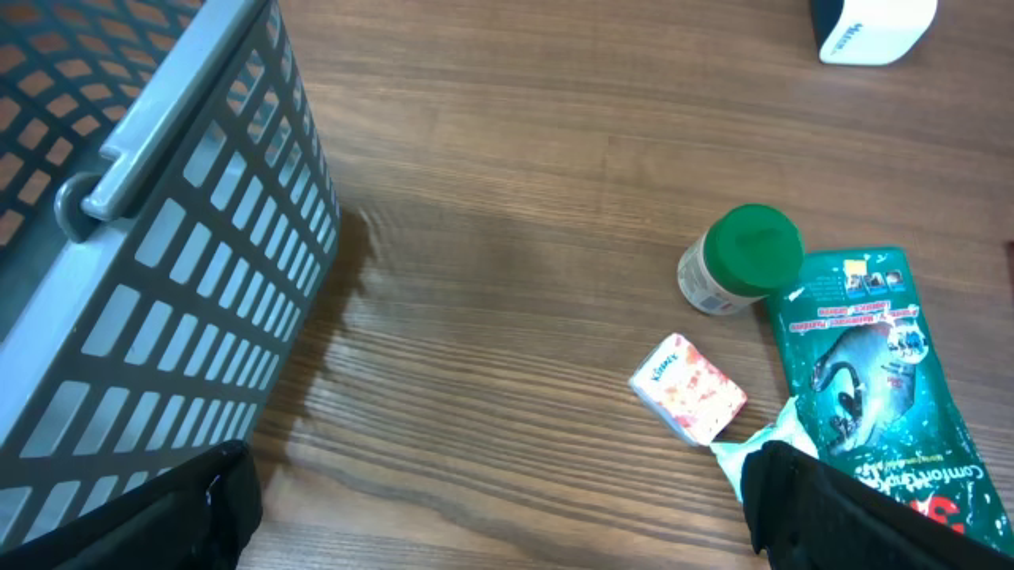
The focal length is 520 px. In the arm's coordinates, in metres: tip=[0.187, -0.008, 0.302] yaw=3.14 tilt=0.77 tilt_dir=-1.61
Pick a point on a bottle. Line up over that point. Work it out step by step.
Bottle: at (740, 262)
Spot straight below the gripper: (490, 457)
Offset right in the image ≈ 0.176 m
Offset up in the image ≈ 0.135 m
Image right, in the arm's axes = (cos(yaw), sin(yaw)) = (cos(3.14), sin(3.14)) = (-1.000, 0.002)
Image up, in the arm's axes = (-sin(yaw), cos(yaw)) = (-0.002, -1.000)
Move = offset right · image right + offset up · image up = 0.176 · (-1.000, 0.002) + 0.135 · (-0.002, -1.000) = (-0.176, -0.135) m
Goal = tip + move = (0.187, -0.008) + (-0.176, -0.135) = (0.011, -0.143) m
Length of the move = √((-0.176)² + (-0.135)²) = 0.222 m
Lined up before the move (within 0.02 m)? 0.222 ≥ 0.02, so no
